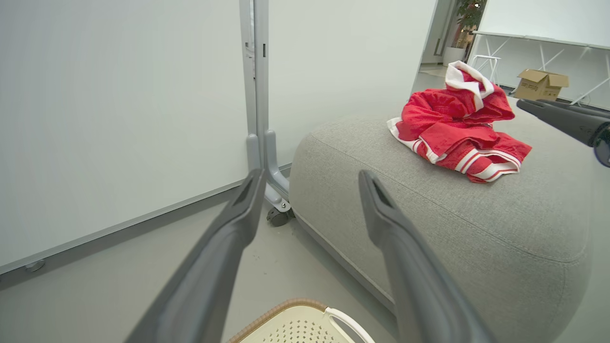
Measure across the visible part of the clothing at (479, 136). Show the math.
Actual size ≈ 22.2 cm
Edge pixels: (418, 91), (520, 167)
Apparent size = √((520 − 418)² + (167 − 91)²) = 127 px
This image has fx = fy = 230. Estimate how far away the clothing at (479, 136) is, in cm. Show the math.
Depth = focal length × actual size ÷ apparent size = 230 × 22.2 ÷ 127 = 40.2 cm
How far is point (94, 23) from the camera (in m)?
0.412
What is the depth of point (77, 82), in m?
0.431
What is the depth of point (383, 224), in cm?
7.9
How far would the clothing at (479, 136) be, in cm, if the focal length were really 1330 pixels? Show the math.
Depth = focal length × actual size ÷ apparent size = 1330 × 22.2 ÷ 127 = 232.5 cm
